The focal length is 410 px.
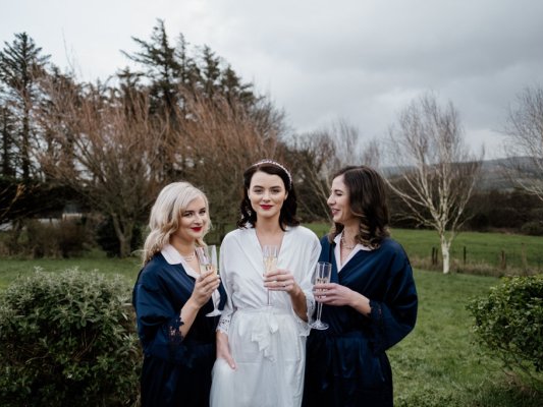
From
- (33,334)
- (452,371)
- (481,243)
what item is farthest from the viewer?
(481,243)

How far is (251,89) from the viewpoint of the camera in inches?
1357

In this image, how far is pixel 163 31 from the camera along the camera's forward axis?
3097 centimetres

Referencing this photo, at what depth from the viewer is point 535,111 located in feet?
52.9

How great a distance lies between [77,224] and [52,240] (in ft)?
6.83

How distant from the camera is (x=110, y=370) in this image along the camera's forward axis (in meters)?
3.62

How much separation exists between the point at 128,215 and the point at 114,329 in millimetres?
16410

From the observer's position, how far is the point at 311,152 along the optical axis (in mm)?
30161

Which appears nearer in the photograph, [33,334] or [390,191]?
[33,334]

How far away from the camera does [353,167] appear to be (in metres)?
3.02

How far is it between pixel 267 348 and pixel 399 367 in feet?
15.8

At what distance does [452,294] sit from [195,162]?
13262 millimetres

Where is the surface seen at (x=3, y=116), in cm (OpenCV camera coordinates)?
(-1633, -531, 2506)

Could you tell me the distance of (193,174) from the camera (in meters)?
20.9

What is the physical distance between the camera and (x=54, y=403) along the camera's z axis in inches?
142

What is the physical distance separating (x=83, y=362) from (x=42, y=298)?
2.31 feet

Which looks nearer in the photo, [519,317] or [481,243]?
[519,317]

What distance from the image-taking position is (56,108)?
17722 millimetres

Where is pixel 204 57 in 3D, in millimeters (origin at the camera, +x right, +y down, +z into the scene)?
(-5383, -11704, 32864)

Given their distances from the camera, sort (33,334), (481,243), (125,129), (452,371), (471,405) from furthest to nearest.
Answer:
(481,243)
(125,129)
(452,371)
(471,405)
(33,334)

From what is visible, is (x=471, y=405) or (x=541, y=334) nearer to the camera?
(x=541, y=334)

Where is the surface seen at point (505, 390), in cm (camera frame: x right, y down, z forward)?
(286, 228, 499)

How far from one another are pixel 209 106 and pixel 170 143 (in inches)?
120
